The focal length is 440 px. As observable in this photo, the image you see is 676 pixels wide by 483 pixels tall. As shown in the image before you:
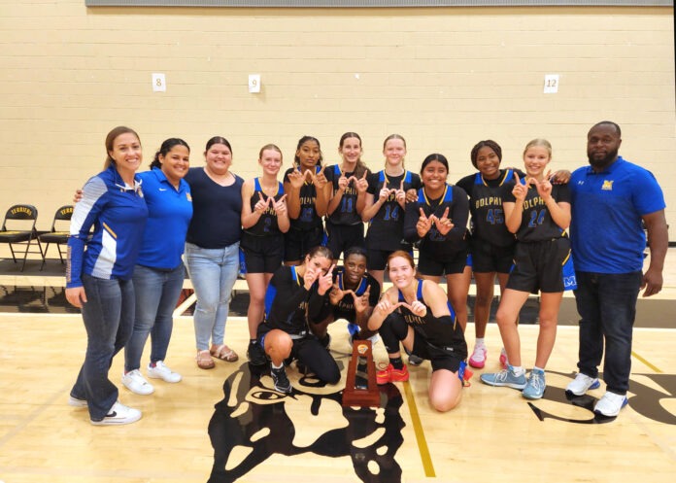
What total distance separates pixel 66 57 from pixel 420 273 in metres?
7.41

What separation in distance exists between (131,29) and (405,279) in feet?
22.9

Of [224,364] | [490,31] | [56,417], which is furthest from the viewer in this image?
[490,31]

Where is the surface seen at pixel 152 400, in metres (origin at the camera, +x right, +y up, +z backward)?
(-1.22, -1.04, -2.86)

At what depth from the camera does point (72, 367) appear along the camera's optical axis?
3328 mm

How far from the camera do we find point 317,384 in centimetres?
313

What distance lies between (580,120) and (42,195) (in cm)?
934

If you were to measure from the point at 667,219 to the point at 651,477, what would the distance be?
7185 mm

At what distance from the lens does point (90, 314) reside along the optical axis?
7.52 ft

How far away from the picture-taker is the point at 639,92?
23.6 feet

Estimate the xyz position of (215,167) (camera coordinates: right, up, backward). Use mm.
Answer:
(-875, 526, -3119)

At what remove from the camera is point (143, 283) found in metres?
2.68

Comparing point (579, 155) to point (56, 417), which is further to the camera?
point (579, 155)

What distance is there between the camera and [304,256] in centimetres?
362

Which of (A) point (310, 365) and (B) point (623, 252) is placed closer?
(B) point (623, 252)

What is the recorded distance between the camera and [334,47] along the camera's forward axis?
7.26 metres

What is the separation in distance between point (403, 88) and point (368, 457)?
247 inches

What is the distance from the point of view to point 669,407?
285 cm

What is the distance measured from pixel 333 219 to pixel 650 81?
6711 millimetres

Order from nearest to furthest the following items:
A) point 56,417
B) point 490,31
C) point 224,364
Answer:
1. point 56,417
2. point 224,364
3. point 490,31

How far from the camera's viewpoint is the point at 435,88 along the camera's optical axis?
7289 millimetres

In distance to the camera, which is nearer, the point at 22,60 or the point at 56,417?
the point at 56,417

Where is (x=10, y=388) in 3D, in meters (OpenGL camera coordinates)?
(-2.23, -1.00, -2.98)
